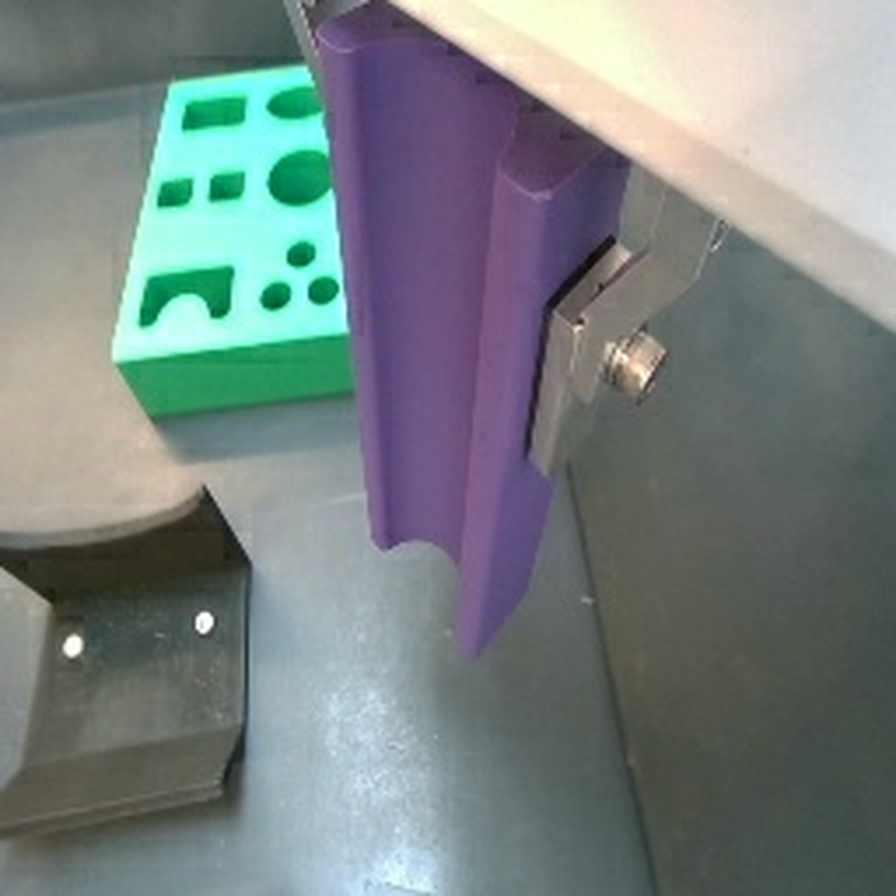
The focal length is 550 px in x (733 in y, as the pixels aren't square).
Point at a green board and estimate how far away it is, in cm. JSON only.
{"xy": [236, 274], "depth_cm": 37.0}
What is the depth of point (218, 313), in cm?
39.8
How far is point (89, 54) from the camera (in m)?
0.530
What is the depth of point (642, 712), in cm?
28.4
